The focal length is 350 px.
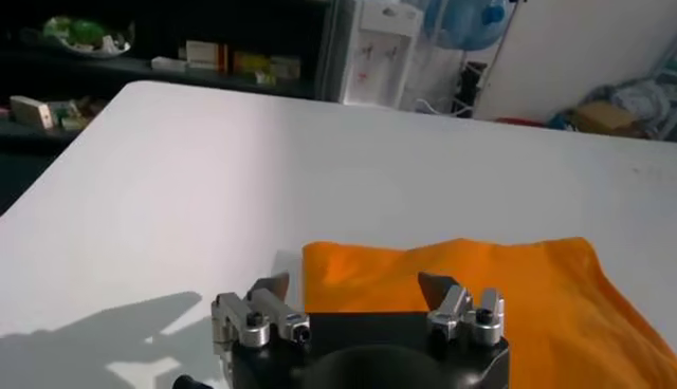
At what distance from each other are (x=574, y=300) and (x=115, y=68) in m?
1.708

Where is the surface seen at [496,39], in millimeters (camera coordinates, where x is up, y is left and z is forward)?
(690, -677, 1505)

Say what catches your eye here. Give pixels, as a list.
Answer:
- shirt (476, 291)

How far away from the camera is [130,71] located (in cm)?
142.8

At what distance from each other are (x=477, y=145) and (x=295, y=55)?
4.532 ft

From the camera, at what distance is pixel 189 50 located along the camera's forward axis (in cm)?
155.4

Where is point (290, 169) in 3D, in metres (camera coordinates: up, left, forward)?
(0.033, 0.061, 0.413)

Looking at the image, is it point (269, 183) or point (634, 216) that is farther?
point (634, 216)

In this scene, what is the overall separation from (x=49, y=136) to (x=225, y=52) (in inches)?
35.27

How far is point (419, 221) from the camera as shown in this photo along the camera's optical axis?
377 millimetres

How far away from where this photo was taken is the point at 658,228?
1.519ft

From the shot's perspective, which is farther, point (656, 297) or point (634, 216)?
point (634, 216)

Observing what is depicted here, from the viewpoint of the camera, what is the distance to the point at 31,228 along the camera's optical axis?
0.273m

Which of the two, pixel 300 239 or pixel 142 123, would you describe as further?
pixel 142 123

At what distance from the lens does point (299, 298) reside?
269 mm

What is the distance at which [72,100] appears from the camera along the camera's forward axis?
1.644 meters

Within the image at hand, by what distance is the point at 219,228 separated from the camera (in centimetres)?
31.2

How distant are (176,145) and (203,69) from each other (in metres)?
1.379
